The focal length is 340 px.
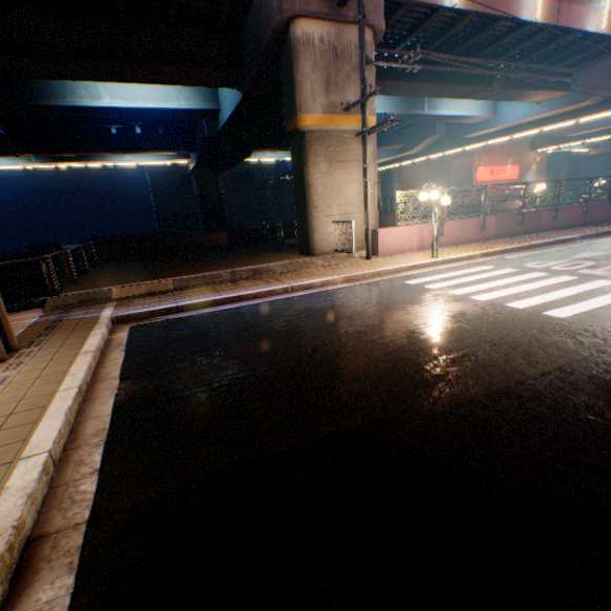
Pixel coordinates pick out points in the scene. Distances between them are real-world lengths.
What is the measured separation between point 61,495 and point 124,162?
3661cm

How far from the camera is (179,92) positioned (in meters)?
18.5

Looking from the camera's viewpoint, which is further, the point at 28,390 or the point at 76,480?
the point at 28,390

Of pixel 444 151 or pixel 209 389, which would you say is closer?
pixel 209 389

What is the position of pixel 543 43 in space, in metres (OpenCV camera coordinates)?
(12.98, -14.27, 18.86)

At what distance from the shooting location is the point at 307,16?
1120 centimetres

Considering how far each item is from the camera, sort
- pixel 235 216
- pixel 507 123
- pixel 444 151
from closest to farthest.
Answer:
pixel 507 123, pixel 444 151, pixel 235 216

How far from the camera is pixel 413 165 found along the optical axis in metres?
45.6

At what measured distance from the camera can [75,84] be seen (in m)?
16.7

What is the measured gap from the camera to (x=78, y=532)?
241 centimetres

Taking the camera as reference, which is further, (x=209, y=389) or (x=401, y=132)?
(x=401, y=132)

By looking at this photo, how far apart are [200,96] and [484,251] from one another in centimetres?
1697

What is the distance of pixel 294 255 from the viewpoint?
46.4 ft

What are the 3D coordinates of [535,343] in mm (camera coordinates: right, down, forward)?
(3312, 558, 4866)

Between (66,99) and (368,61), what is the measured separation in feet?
49.5

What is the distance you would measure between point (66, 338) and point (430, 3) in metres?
17.5

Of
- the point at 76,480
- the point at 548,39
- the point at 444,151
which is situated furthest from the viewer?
the point at 444,151

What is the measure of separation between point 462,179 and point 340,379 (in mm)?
41733

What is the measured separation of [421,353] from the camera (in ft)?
16.0

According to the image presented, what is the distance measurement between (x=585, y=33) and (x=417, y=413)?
24.3 m

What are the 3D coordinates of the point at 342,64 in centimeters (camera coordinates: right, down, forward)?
(132, -846, 1208)

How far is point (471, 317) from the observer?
20.2 feet

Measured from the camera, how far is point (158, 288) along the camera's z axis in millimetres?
9851
